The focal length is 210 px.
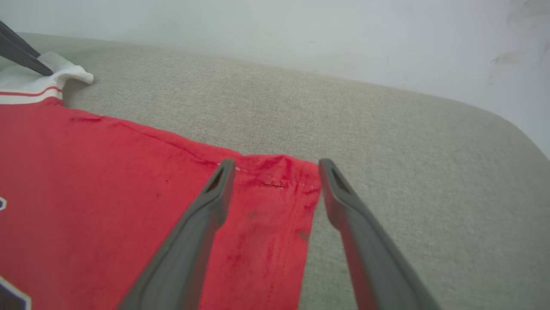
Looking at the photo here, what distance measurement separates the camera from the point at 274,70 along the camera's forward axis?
1.016ft

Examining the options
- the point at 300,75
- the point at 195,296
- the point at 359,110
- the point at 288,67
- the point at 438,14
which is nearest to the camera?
the point at 195,296

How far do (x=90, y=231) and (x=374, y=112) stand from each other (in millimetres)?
292

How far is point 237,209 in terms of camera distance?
15.6cm

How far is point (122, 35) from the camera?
22.29 inches

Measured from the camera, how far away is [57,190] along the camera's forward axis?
15.7cm

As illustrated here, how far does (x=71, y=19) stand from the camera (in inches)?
22.53

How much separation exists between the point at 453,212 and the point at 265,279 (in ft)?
0.537

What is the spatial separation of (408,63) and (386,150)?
32.7 centimetres

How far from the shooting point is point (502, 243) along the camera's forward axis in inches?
6.19

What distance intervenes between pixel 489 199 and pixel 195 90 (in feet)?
1.059

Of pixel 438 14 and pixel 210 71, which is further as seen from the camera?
pixel 438 14

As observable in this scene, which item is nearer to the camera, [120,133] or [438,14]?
[120,133]

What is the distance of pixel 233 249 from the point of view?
139 millimetres

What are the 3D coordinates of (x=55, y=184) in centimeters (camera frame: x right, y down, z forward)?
(-17.5, 2.7, 16.1)

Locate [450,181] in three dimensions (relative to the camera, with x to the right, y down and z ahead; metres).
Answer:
(0.166, 0.029, 0.191)

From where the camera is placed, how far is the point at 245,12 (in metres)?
0.442

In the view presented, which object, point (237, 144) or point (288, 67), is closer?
point (237, 144)

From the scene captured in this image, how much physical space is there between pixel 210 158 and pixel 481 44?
51.9 cm

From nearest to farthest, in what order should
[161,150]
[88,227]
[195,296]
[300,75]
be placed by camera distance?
[195,296] < [88,227] < [161,150] < [300,75]

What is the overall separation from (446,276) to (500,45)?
464 millimetres

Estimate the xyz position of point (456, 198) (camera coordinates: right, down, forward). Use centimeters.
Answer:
(16.2, 4.3, 18.0)

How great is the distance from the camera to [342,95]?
0.898 ft
